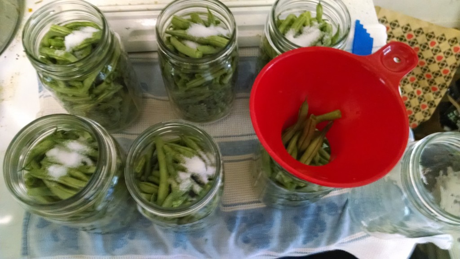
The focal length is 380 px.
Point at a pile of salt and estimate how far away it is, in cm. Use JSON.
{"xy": [78, 37], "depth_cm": 35.9}
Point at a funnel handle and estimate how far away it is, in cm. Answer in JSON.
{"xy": [393, 61], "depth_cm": 32.3}
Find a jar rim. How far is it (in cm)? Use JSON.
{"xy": [37, 135], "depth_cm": 32.6}
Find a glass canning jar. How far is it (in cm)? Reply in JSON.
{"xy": [69, 174], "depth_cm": 30.9}
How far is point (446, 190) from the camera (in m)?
0.352
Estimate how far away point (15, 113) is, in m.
0.429
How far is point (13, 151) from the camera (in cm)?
31.4
